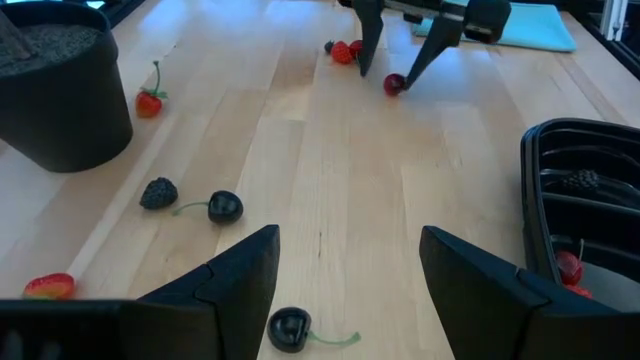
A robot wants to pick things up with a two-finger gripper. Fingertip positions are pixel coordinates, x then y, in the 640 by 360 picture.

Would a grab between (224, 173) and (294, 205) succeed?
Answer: No

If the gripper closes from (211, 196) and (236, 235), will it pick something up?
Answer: Yes

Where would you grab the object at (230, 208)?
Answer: [[179, 211], [275, 215]]

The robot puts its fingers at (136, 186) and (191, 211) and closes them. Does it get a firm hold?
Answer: Yes

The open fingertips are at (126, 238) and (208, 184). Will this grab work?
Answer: No

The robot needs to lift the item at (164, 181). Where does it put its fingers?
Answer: [[127, 215], [191, 186]]

